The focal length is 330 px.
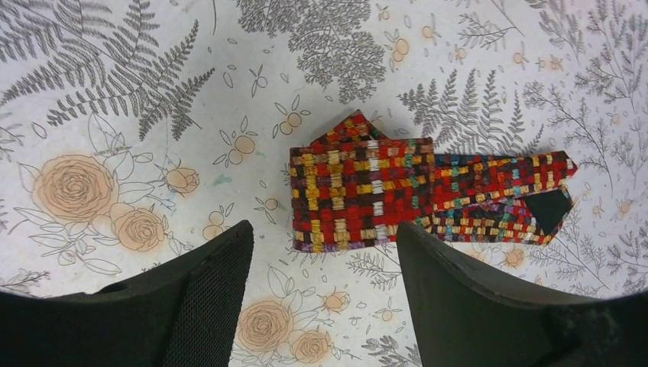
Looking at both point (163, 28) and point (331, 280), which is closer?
point (163, 28)

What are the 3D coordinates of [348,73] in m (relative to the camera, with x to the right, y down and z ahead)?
(0.015, -0.079, 0.228)

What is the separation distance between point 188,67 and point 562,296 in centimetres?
20.8

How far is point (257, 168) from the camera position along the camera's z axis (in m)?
0.218

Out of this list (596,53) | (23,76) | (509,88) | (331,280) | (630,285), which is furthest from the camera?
(630,285)

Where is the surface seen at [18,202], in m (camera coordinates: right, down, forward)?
(-0.171, 0.008, 0.181)

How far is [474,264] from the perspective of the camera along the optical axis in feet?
0.306

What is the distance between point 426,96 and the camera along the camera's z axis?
0.249m

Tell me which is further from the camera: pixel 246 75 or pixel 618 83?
pixel 618 83

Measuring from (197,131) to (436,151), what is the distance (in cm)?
17.5

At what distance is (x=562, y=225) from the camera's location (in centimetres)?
31.2

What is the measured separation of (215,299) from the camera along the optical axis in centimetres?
10.0

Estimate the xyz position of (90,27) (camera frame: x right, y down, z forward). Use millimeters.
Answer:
(-130, -88, 180)

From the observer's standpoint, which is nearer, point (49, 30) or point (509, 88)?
point (49, 30)

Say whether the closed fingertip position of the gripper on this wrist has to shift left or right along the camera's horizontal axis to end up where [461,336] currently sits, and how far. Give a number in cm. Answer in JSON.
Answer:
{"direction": "right", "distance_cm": 3.3}

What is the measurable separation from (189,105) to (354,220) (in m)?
0.122

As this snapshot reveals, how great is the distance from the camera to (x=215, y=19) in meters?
0.198

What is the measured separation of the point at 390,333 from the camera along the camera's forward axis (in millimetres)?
268

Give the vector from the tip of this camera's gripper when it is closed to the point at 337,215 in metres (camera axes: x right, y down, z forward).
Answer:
(0.006, -0.003, 0.033)

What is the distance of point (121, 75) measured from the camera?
0.188 meters

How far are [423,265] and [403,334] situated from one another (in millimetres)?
190

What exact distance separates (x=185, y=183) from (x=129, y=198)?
1.29 inches

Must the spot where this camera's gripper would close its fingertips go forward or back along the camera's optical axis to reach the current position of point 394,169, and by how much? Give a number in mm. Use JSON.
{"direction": "forward", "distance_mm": 44}

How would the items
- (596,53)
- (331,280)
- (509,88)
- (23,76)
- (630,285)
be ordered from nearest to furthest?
(23,76)
(331,280)
(509,88)
(596,53)
(630,285)

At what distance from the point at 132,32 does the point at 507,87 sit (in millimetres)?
273

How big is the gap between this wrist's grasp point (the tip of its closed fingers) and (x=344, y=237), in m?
0.036

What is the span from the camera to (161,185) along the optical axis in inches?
7.95
